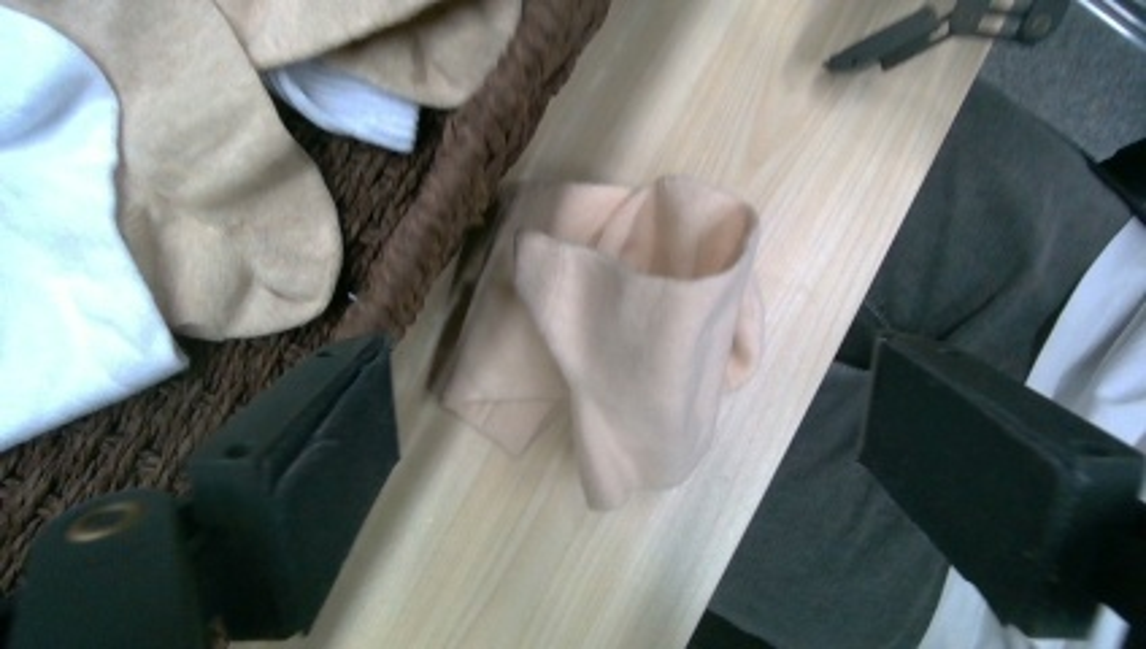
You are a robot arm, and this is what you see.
Judging by the image, which way, down or up, should the beige sock at x=228, y=220 go to reach the white cloth at x=347, y=106? up
Give the horizontal direction the white cloth at x=347, y=106 has to move in to be centred in the image. right
Is the white cloth at x=347, y=106 narrow enough to fit between fingers that open to 4 cm? Yep
Which way does the beige sock at x=228, y=220 need to move, left or right, to be horizontally centred in the photo? right
